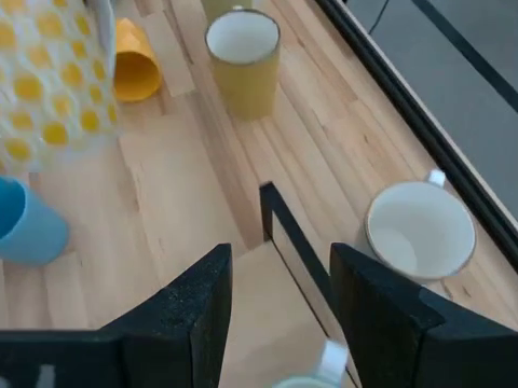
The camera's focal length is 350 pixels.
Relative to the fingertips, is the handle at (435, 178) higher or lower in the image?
higher
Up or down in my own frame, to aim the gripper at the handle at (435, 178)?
down
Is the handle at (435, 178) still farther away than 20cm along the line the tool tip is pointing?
yes
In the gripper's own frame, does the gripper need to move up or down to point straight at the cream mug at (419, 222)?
down
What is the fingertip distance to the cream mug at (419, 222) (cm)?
25.2
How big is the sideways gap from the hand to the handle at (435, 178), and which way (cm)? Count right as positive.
17.3
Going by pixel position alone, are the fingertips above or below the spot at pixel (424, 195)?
below
